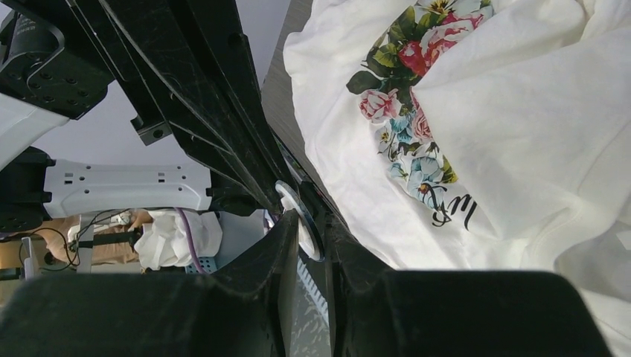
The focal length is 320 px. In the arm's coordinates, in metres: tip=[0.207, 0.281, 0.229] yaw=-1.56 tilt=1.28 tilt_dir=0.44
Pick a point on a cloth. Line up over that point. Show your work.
Cloth: pixel (522, 93)
Spot straight below the gripper: (488, 223)
Gap right in the image: about 0.049 m
Gap up in the image: about 0.075 m
Image right, in the arm's axes = (cos(yaw), sin(yaw)) = (cos(-1.56), sin(-1.56)) = (0.011, -1.000)
Image up, in the arm's axes = (-sin(yaw), cos(yaw)) = (1.000, 0.011)
Move = gap right * image right + gap up * image up = 0.049 * (0.011, -1.000) + 0.075 * (1.000, 0.011) = (0.076, -0.048) m
Target = tip + move = (0.207, 0.281) + (0.076, -0.048) = (0.283, 0.233) m
Distance to move = sqrt(0.076^2 + (-0.048)^2) = 0.090 m
Lined up already (within 0.02 m)? 0.090 >= 0.02, so no
